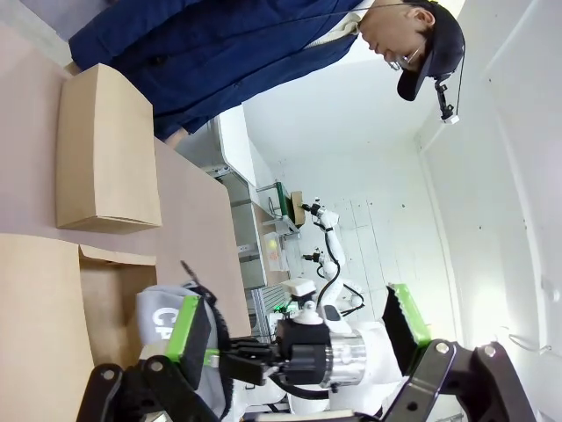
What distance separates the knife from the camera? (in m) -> No knife in view, so I can't say.
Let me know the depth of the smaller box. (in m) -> The smaller box sits about 0.40 m away.
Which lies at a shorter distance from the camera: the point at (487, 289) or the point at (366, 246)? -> It's the point at (487, 289).
